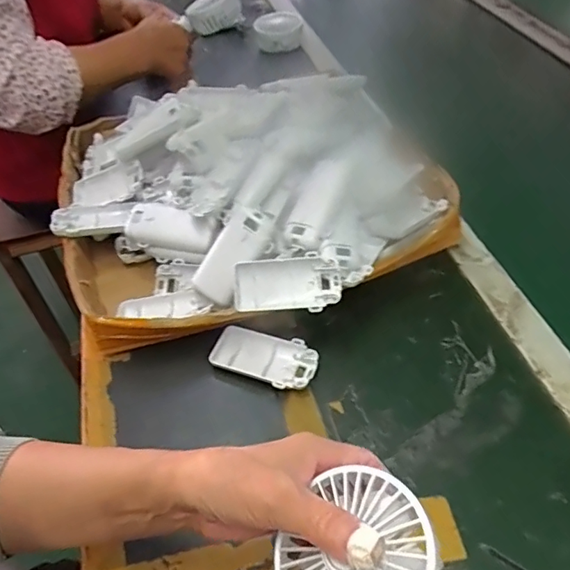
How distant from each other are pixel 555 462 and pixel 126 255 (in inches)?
17.79

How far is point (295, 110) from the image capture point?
1.731 feet

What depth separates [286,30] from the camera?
2.992 ft

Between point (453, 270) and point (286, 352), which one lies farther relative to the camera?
point (453, 270)

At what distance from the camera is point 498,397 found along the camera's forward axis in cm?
44.4

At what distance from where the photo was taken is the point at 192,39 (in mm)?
827

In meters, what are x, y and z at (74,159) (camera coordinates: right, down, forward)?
(-0.262, -0.156, 0.628)

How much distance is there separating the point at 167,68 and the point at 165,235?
38.7 centimetres

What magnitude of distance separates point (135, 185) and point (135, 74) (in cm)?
28.6

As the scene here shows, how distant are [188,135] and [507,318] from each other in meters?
0.37

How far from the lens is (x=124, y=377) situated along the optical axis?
476mm

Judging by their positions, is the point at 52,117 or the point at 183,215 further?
the point at 52,117

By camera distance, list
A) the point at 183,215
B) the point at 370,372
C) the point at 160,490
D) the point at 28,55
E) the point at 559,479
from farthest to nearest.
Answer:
1. the point at 28,55
2. the point at 183,215
3. the point at 370,372
4. the point at 559,479
5. the point at 160,490

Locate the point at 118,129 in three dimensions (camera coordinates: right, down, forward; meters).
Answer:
(-0.214, -0.200, 0.650)

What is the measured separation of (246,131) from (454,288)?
27.1cm

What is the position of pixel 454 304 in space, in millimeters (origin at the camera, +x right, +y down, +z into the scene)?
(173, 20, 515)

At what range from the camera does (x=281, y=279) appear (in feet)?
1.54

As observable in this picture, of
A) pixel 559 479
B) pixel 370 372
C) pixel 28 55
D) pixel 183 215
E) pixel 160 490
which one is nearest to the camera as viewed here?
pixel 160 490

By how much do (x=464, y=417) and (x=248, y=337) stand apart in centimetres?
20.6

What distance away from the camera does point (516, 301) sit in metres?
0.51

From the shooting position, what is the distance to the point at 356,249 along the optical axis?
482 mm

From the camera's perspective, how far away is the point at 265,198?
19.53 inches

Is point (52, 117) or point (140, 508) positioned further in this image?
point (52, 117)
